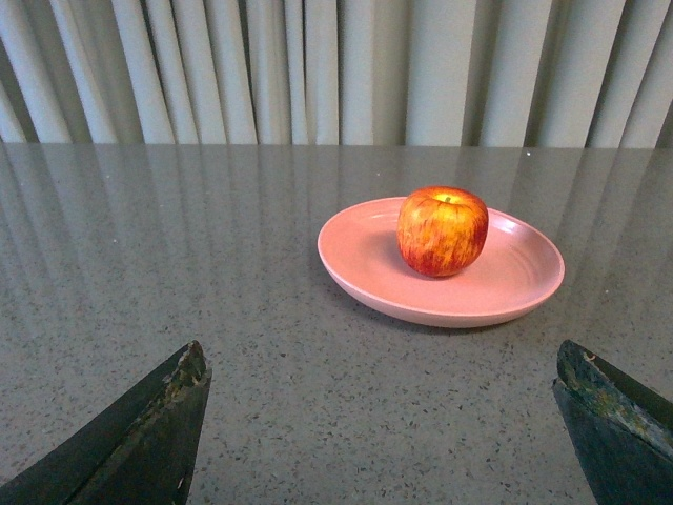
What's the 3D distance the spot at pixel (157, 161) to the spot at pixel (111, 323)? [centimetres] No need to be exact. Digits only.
40
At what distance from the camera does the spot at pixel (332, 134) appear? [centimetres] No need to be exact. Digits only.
71
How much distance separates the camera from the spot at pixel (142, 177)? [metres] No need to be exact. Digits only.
0.57
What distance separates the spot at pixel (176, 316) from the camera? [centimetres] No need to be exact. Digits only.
30
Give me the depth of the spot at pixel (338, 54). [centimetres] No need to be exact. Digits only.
65
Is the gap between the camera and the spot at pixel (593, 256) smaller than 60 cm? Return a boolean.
true
